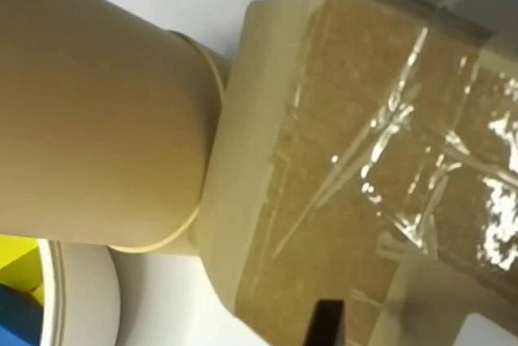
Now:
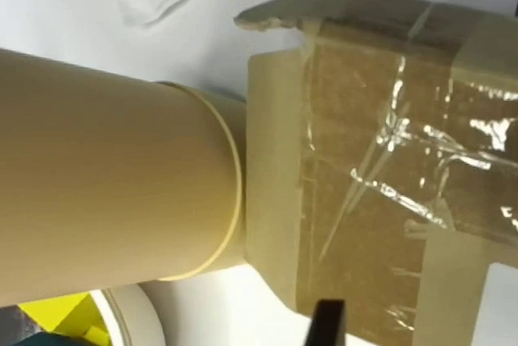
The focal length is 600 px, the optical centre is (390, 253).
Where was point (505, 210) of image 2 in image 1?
[504, 247]
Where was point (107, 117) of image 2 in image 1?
[60, 32]
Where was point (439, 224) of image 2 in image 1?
[420, 247]
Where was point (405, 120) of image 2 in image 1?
[410, 105]
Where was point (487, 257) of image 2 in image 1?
[468, 303]
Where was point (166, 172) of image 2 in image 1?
[122, 118]
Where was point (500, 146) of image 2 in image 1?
out of view
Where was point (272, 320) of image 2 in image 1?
[233, 328]
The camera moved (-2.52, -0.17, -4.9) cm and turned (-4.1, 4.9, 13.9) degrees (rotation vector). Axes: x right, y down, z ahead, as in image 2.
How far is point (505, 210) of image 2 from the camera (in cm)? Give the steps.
Same point in image 1: (504, 247)
Lens distortion: small
With the camera's turn undone = (504, 247) rotated by (4.1, -4.9, -13.9) degrees = (443, 184)
Shift in x = 443 - 505 = -62 px
Pixels from centre = 443 - 390 = 53 px
Depth = (focal length * move right - pixels from centre * move ahead) / shift = (600 * (-2.52) - 53 * (-4.9)) / (-62) = (-1512 - (-259.7)) / (-62) = -1252.3 / (-62) = 20.2 cm
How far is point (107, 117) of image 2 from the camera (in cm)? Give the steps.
Same point in image 1: (60, 32)
Lens distortion: small
With the camera's turn undone = (60, 32) rotated by (4.1, -4.9, -13.9) degrees = (-73, 69)
Shift in x = -73 - 107 = -180 px
Pixels from centre = -73 - 390 = -463 px
Depth = (focal length * move right - pixels from centre * move ahead) / shift = (600 * (-2.52) - (-463) * (-4.9)) / (-180) = (-1512 - 2268.7) / (-180) = -3780.7 / (-180) = 21.0 cm
